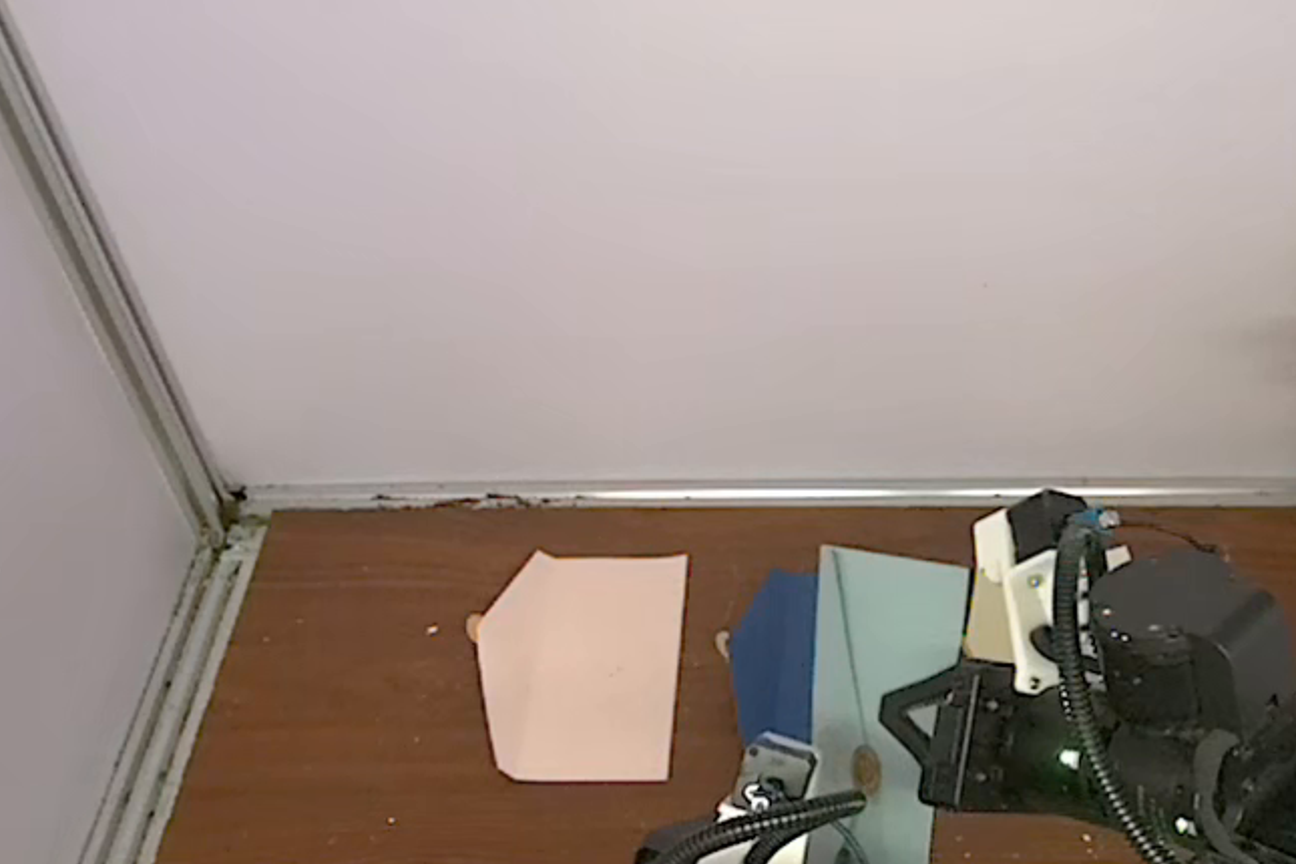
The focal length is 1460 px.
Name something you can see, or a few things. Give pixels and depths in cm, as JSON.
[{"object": "pink envelope", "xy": [581, 656], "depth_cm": 112.9}]
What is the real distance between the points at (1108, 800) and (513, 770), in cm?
61.4
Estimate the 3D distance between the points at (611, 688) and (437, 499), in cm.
29.0
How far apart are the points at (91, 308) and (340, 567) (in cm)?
26.9
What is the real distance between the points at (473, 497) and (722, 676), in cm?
34.0
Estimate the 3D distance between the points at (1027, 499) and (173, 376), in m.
0.811
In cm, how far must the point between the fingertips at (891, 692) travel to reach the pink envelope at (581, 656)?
45.8
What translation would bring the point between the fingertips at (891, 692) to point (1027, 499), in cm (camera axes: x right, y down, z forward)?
5.9, -9.1, -6.4
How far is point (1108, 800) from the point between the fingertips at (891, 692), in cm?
19.9
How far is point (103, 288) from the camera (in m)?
1.074
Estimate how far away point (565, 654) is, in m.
1.130
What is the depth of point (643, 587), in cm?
116.9
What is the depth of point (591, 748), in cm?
107.5
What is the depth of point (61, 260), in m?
1.044
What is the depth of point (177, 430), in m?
1.182
